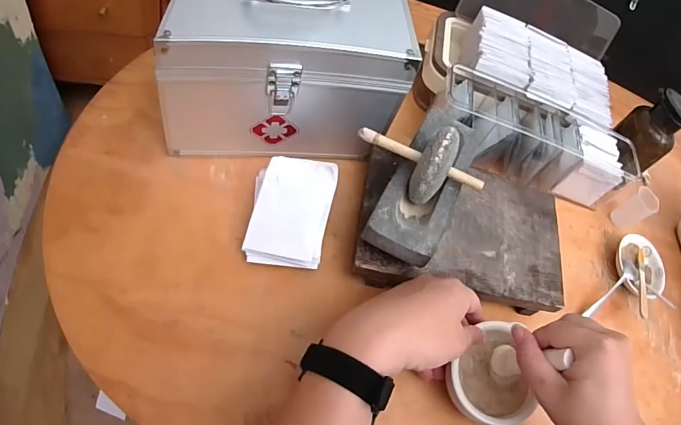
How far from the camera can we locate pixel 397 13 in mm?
391

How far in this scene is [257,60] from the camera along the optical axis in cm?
35.0

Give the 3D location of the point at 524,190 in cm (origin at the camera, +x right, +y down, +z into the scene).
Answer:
(21.6, -2.9, 47.9)

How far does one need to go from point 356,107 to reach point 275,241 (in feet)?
0.485

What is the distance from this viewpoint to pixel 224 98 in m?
0.389

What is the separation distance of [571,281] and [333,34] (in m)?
0.398

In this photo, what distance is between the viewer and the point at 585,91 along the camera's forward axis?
51.3 cm

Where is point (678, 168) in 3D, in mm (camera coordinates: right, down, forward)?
(682, -110, 688)

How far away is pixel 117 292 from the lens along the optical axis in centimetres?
36.8

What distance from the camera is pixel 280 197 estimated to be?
0.401 meters

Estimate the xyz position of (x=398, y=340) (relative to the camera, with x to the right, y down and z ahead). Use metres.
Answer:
(0.038, 0.086, 0.280)

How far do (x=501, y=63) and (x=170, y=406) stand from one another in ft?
1.681

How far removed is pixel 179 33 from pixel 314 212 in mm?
202

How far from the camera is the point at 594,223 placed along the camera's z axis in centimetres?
53.8

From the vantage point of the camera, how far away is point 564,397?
0.845 ft

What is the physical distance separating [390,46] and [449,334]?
0.814 feet

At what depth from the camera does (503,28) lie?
0.521 metres

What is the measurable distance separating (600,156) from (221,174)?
18.28 inches
